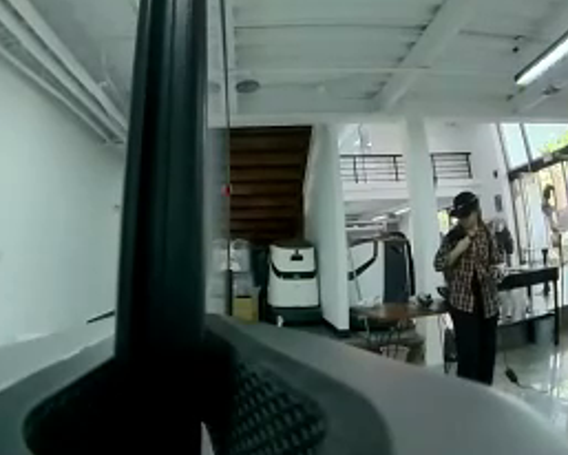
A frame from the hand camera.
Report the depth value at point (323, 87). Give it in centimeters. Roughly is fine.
About 311 cm from the camera.
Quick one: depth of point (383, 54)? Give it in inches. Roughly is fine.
I'd estimate 103 in.
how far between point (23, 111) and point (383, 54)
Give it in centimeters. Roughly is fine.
Close to 296 cm.
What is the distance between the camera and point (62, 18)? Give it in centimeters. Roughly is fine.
That's 161 cm.
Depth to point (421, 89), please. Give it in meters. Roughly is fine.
Its depth is about 3.30 m.
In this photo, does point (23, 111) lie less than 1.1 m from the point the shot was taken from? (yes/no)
no
